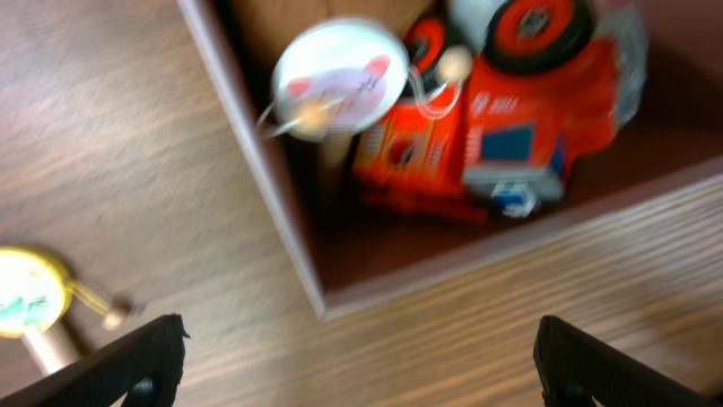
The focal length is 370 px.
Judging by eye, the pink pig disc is 5 in from the camera.
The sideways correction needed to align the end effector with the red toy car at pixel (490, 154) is 2 in right.
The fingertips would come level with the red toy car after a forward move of 2 in.
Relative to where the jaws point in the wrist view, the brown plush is 3 in up.
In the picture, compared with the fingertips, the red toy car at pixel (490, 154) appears higher.
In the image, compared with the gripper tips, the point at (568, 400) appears lower.
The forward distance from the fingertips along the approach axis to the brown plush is 2 in.
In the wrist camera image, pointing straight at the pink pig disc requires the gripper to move up.
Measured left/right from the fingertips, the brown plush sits 1 in left.
